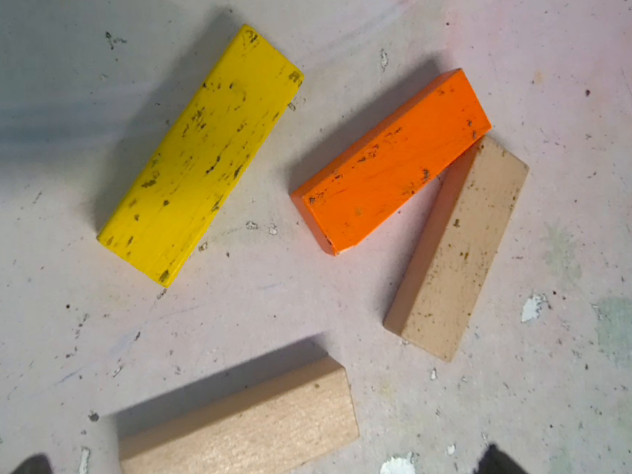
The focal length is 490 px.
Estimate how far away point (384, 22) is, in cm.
20.8
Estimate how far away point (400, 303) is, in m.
0.207
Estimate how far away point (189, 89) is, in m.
0.184
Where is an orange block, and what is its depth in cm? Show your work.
Location: (378, 174)
Opposite edges: (311, 228), (476, 97)
Apparent span = √((476 - 311)² + (228 - 97)²) = 211 px
Actual span ≈ 9.0 cm
Depth = focal length × actual span / apparent span = 490 × 9.0 / 211 = 20.9 cm
